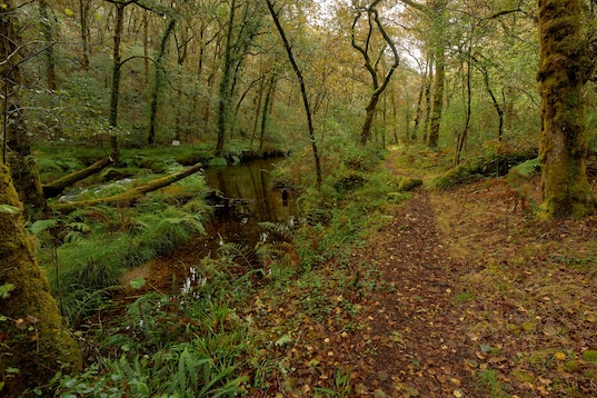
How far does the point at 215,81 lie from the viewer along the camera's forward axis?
85.7ft

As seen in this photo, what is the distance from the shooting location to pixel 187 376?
2611 mm

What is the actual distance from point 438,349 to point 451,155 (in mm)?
10433

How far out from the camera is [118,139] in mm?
14706

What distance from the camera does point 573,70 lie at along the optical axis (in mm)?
4170

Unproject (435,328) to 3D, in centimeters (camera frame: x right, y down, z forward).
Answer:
(153, 145, 311)

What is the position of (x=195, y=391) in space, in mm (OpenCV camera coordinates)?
(-893, 1666, 2419)

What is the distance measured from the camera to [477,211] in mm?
6085

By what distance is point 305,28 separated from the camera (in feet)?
47.5

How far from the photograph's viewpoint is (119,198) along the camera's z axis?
22.9 feet

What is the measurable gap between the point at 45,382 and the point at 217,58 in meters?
27.5

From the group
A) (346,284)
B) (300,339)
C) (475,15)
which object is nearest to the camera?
(300,339)

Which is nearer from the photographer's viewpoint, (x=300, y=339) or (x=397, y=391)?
(x=397, y=391)

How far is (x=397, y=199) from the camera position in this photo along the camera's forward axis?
8.15 m

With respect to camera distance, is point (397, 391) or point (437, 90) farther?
point (437, 90)

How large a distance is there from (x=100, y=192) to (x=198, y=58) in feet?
74.4

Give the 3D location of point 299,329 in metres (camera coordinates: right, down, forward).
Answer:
(0.01, 1.56, 3.32)

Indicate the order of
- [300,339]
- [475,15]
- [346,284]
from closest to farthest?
1. [300,339]
2. [346,284]
3. [475,15]

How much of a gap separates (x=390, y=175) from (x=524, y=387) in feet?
29.3

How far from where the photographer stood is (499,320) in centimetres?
297

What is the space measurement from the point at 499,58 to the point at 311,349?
1008cm

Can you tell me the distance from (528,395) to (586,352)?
0.68 metres

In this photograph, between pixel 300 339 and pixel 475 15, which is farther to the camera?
pixel 475 15
